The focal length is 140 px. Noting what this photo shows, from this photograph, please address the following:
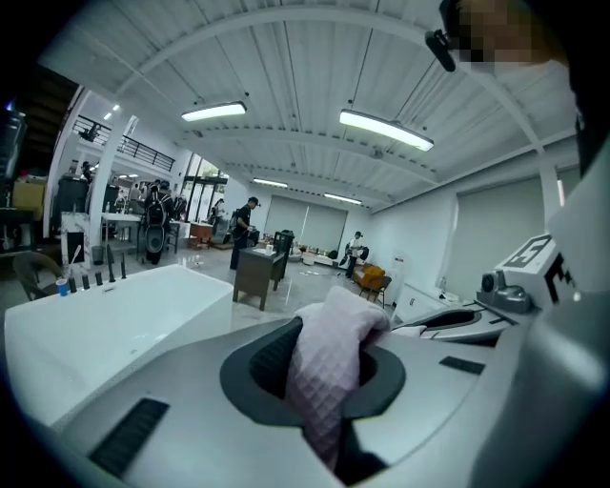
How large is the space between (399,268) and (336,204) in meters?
2.712

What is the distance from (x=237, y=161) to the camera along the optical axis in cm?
376.9

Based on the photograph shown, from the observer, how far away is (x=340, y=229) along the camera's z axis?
4.626 meters

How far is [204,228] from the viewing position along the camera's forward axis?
12.005 ft

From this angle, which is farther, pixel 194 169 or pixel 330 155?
pixel 194 169

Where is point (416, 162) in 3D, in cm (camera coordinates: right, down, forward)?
(196.6, -150.8, 204.3)

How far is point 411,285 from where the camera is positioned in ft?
6.662

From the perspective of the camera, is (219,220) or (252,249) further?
(219,220)

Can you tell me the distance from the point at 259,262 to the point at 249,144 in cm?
284.9

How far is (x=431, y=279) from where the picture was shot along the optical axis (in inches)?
86.75

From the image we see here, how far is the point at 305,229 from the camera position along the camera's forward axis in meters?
4.687

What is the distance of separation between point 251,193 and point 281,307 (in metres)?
4.097

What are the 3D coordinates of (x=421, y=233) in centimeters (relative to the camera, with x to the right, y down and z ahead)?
(250.6, -25.3, 272.0)

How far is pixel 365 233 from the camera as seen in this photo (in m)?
4.630

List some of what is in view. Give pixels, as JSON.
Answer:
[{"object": "cloth", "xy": [330, 362]}]

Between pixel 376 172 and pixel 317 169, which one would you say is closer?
pixel 376 172

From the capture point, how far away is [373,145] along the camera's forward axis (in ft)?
6.735

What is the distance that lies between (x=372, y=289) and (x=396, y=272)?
68.3cm
